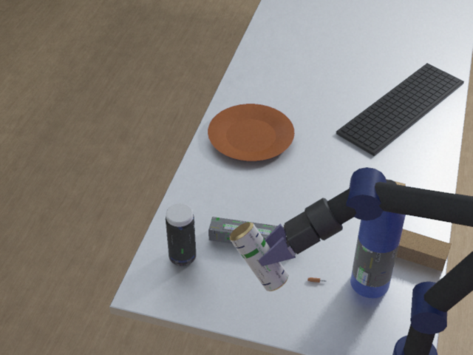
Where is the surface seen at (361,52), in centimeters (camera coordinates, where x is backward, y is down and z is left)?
(-236.7, -38.2, -38.5)

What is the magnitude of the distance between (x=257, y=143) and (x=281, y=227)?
0.62 m

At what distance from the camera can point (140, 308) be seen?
1684 mm

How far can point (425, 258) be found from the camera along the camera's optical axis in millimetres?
1752

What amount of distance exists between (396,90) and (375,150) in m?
0.27

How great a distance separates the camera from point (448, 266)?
115.83 inches

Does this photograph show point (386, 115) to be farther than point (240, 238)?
Yes

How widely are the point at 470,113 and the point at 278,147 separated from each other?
185.1 centimetres

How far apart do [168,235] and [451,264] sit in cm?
158.9

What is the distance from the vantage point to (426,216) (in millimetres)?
1343

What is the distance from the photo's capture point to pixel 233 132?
6.877ft

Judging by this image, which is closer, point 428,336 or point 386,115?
point 428,336

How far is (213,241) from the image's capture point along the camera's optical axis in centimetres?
182.1

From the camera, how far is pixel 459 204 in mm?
1300

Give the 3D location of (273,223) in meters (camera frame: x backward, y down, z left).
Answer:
(-1.862, 0.112, -0.088)

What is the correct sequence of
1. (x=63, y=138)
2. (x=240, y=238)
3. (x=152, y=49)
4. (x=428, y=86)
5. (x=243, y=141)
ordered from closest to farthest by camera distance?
1. (x=240, y=238)
2. (x=243, y=141)
3. (x=428, y=86)
4. (x=63, y=138)
5. (x=152, y=49)

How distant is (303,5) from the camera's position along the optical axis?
255.8cm
